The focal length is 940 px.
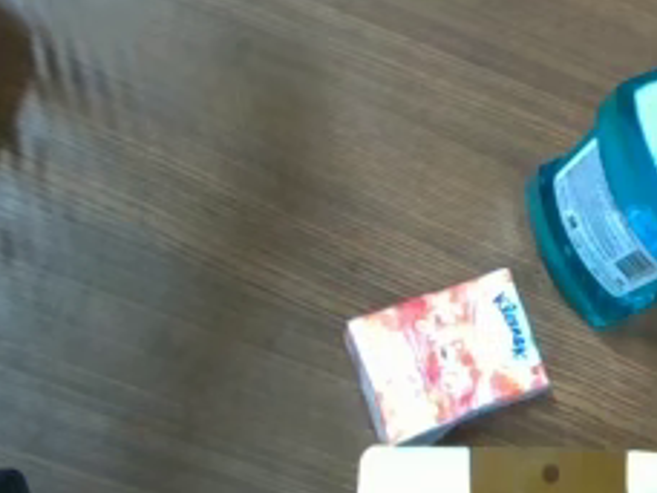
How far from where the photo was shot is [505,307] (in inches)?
15.23

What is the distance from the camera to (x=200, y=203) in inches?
16.54

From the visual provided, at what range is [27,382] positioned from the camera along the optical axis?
15.71 inches

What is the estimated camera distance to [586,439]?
16.02 inches

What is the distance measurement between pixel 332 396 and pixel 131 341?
84 millimetres

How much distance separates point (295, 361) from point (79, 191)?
0.12 metres

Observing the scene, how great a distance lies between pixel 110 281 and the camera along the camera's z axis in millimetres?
410

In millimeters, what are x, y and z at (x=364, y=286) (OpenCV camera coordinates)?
(17, 17, 417)

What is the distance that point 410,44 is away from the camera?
44.6 cm

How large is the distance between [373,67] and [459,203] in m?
0.08

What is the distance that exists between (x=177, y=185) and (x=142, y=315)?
5.7 cm

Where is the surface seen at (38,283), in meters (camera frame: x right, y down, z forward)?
(-0.114, 0.014, 0.408)

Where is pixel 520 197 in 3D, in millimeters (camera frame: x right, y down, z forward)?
(90, -23, 432)

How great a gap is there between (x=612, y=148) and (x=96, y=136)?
0.736ft

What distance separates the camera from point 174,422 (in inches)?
15.68

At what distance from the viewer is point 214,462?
15.58 inches

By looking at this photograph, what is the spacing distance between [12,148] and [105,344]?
0.09 meters

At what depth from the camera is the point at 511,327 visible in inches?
15.12
